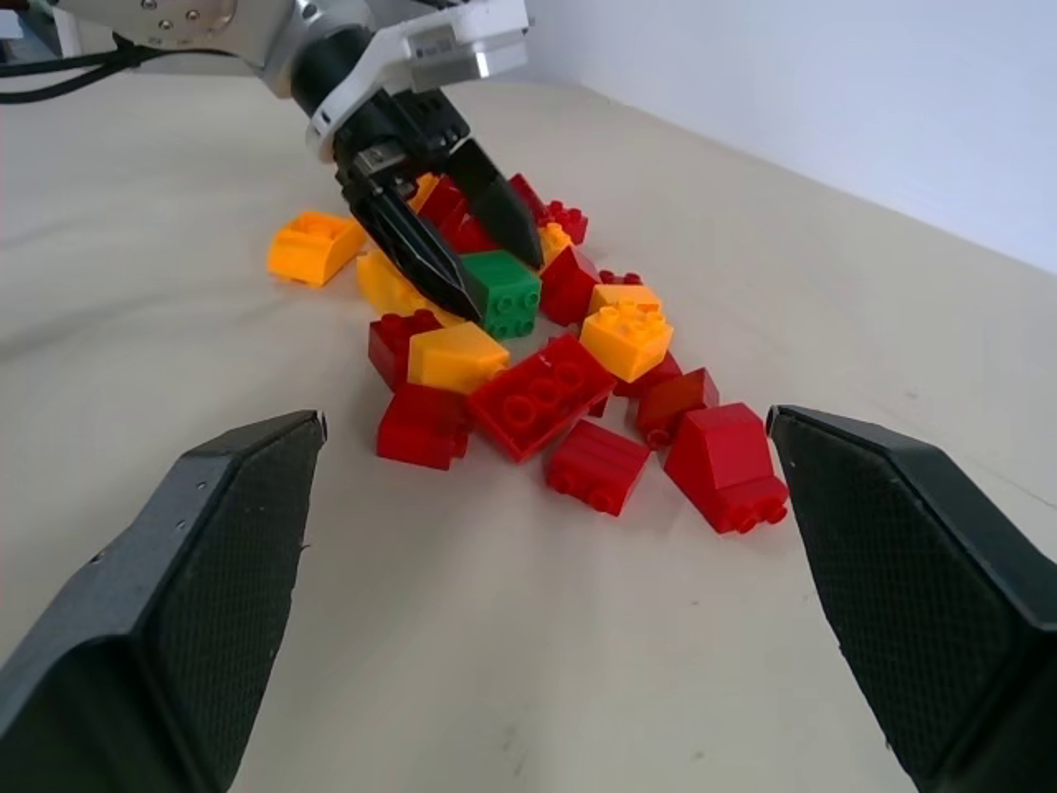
Q1. Give me a length estimate for the green block. Tell me briefly.
A1. The object referred to as the green block is roughly 2 inches long.

